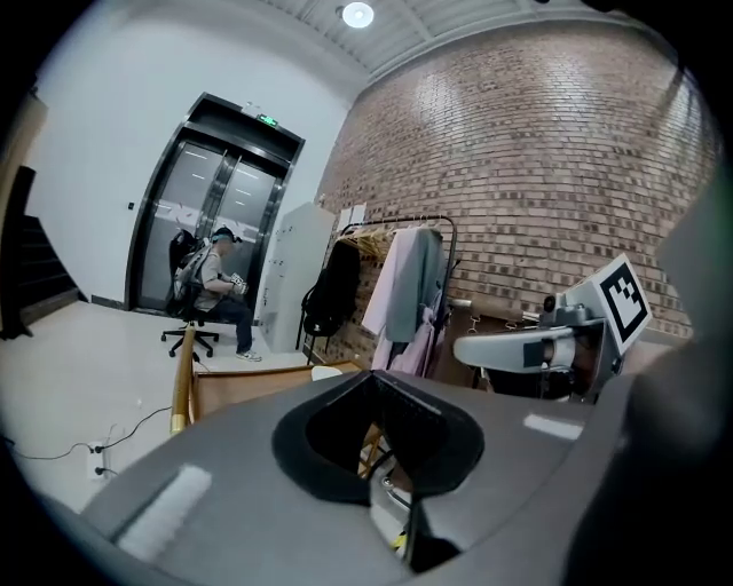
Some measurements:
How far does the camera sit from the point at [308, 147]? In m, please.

2.5 m.

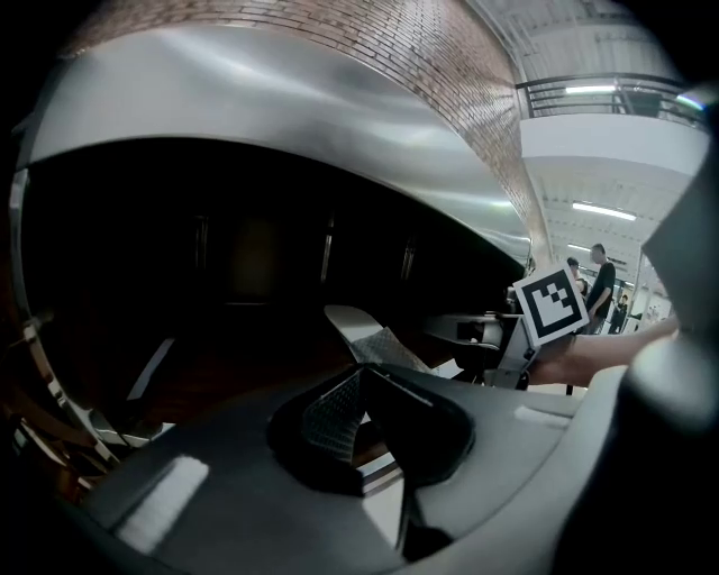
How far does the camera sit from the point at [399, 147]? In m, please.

0.1 m.

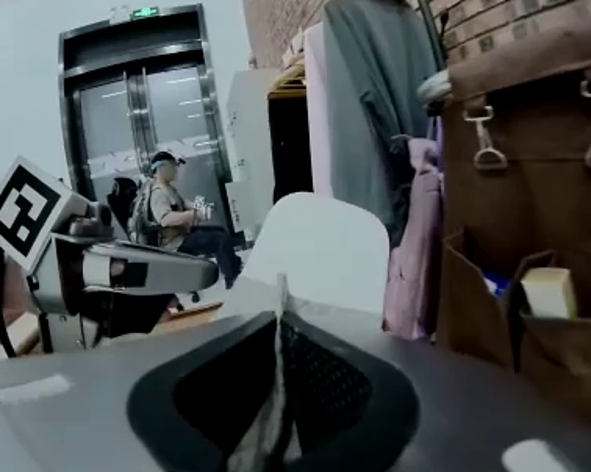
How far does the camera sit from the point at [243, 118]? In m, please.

1.8 m.

